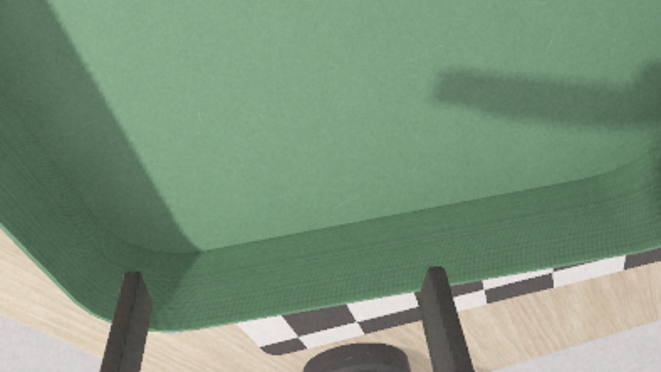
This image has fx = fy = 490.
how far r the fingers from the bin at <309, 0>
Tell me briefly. Distance from the fingertips to the bin: 0.111 m.
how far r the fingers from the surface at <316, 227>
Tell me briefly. Distance from the fingertips to the surface at <316, 227>: 0.155 m.
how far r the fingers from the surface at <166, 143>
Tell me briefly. Distance from the fingertips to the surface at <166, 143>: 0.124 m.
